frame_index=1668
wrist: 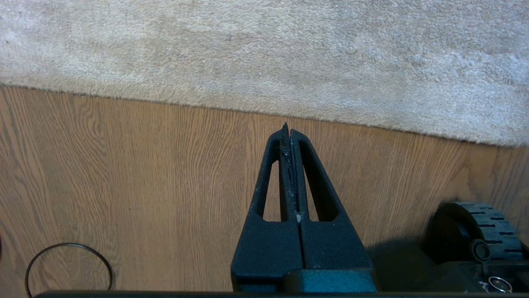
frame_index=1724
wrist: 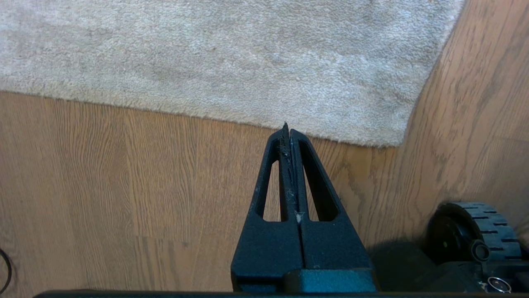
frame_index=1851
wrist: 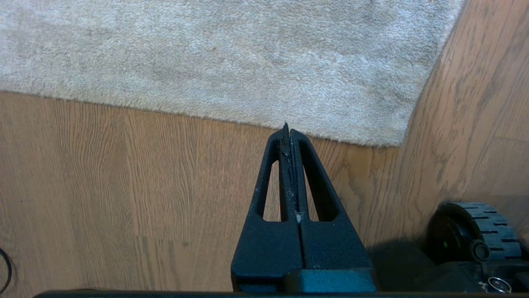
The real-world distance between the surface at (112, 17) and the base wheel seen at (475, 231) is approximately 25.7in.
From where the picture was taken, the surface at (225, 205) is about 21.1in away.
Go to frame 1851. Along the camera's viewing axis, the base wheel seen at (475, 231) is 16.8in out.
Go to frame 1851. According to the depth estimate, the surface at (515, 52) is 16.1in from the camera.
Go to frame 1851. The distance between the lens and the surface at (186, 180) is 20.3in.
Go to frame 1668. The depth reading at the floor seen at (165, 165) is 20.0in.
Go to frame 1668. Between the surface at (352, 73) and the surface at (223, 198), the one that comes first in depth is the surface at (352, 73).
